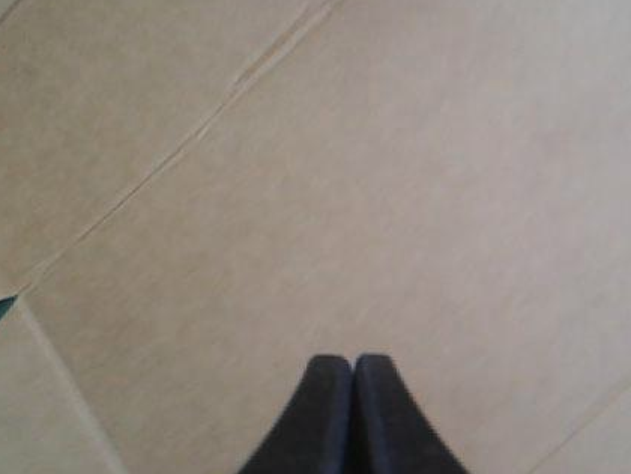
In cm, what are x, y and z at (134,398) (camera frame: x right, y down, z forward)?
(-7.4, 6.6, 31.0)

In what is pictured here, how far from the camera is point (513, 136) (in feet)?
1.113

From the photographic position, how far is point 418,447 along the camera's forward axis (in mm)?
90

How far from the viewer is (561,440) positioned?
0.300m

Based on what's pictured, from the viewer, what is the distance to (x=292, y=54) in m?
0.356

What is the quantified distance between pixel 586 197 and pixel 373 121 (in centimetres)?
10.2

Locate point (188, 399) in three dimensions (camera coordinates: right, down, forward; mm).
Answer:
(-52, 66, 309)

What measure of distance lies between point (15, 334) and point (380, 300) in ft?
0.505

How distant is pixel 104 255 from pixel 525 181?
7.48 inches

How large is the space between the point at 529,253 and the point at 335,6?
0.500ft

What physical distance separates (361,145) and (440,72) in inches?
2.12

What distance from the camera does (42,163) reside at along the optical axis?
1.129 feet

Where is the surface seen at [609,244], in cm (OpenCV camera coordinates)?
(12.9, 0.3, 32.3)

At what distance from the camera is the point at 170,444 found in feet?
0.996

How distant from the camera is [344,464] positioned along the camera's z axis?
0.096 meters

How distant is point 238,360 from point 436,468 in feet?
0.766

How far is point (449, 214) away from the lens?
32.9 cm

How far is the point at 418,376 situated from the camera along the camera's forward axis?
30.8 centimetres
